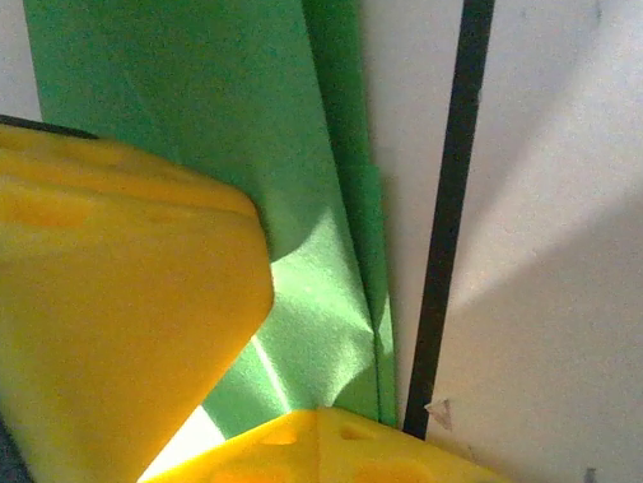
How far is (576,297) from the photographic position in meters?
0.06

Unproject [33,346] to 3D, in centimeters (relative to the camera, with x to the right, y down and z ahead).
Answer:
(-2.6, 1.0, 4.5)

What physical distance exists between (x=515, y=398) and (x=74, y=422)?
5.6 centimetres

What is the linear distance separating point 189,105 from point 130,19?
0.071 feet

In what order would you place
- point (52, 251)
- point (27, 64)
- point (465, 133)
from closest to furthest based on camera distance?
point (52, 251)
point (465, 133)
point (27, 64)

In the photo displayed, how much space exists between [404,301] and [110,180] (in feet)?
0.15

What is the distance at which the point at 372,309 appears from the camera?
0.260ft

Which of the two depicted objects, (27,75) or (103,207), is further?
(27,75)

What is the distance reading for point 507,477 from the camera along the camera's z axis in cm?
7.4

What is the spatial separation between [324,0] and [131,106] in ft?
0.17

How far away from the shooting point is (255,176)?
0.269 ft

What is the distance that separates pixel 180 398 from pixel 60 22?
9.3 centimetres

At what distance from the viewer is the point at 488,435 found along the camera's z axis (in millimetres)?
74

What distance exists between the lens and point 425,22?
0.07m

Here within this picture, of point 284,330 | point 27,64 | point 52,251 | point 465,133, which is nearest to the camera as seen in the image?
point 52,251

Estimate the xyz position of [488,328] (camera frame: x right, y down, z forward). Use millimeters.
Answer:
(23, 12, 71)

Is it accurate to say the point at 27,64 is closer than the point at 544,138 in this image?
No

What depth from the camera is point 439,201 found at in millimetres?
71

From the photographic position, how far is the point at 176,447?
12.7 cm

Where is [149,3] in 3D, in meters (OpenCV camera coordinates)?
(-0.030, -0.042, 0.088)

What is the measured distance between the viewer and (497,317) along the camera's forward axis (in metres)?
0.07

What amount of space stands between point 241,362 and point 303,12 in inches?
2.52

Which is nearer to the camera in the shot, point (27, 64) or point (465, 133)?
point (465, 133)
